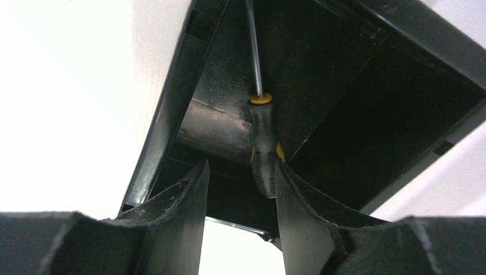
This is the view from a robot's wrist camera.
After going 7 centimetres forward, am I still short of the screwdriver?

Nope.

Side of the screwdriver with respect to the end effector: left or right?

Right.

